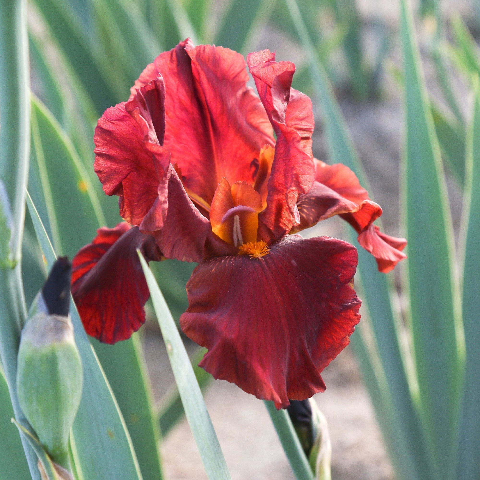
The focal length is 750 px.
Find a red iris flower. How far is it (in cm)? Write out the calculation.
Position in the image: (227, 221)
Edge pixels: (161, 54), (302, 397)
Apparent size = √((302 − 161)² + (397 − 54)²) = 371 px
Real size ≈ 13.0 cm
Depth = focal length × real size ÷ apparent size = 750 × 13.0 ÷ 371 = 26.3 cm
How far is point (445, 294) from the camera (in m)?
0.396
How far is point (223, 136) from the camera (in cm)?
30.3
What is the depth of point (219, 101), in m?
0.294
